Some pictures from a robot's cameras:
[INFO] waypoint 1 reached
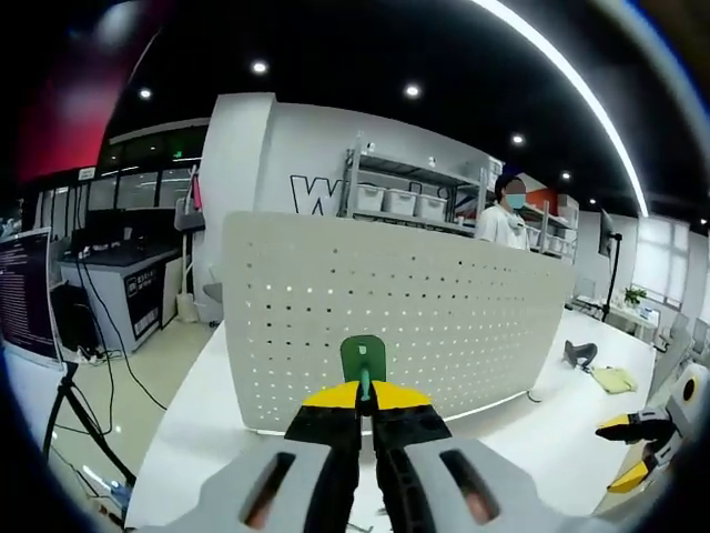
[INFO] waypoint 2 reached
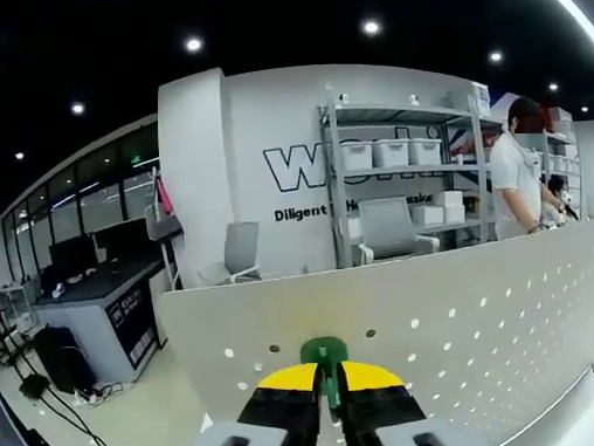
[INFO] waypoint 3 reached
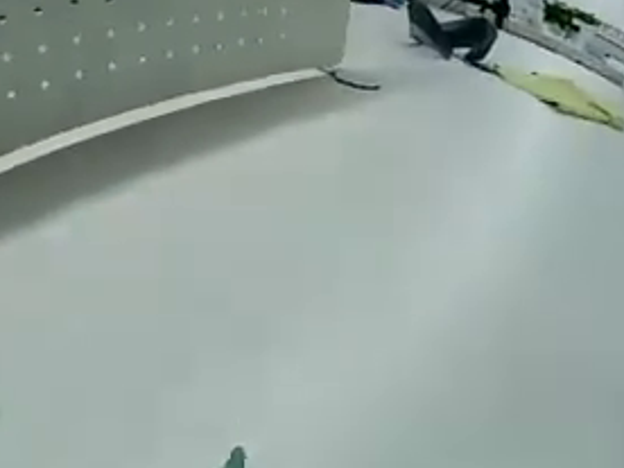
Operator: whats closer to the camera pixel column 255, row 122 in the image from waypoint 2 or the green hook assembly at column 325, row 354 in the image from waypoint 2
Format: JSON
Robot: {"estimate": "green hook assembly at column 325, row 354 in the image from waypoint 2"}
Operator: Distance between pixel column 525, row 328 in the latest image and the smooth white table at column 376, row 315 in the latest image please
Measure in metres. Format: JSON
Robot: {"estimate_m": 0.08}
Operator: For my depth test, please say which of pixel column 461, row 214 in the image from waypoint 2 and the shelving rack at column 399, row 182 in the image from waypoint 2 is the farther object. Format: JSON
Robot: {"estimate": "shelving rack at column 399, row 182 in the image from waypoint 2"}
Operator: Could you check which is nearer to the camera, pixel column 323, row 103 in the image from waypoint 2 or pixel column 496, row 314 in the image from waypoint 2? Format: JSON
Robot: {"estimate": "pixel column 496, row 314 in the image from waypoint 2"}
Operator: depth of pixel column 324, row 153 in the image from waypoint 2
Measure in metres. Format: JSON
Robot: {"estimate_m": 2.47}
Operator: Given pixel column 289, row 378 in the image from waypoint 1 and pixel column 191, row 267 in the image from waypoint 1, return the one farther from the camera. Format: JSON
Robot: {"estimate": "pixel column 191, row 267 in the image from waypoint 1"}
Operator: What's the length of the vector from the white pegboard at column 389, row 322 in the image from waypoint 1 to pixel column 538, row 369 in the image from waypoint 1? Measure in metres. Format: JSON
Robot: {"estimate_m": 0.50}
